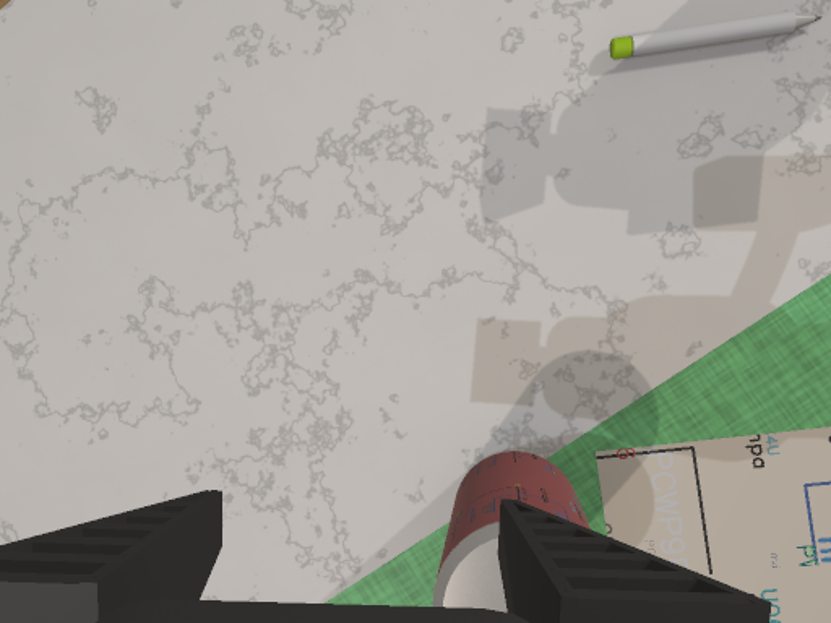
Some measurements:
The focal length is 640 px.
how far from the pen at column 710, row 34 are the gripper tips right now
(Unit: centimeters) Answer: 30.4 cm
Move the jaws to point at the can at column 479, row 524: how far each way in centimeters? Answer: Right by 3.7 cm / down by 4.1 cm
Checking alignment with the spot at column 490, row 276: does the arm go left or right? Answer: Right
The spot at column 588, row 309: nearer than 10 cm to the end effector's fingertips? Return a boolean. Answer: False
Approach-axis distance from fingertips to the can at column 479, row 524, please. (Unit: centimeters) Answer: 8.1 cm
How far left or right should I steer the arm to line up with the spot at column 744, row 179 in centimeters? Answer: Right by 18.3 cm
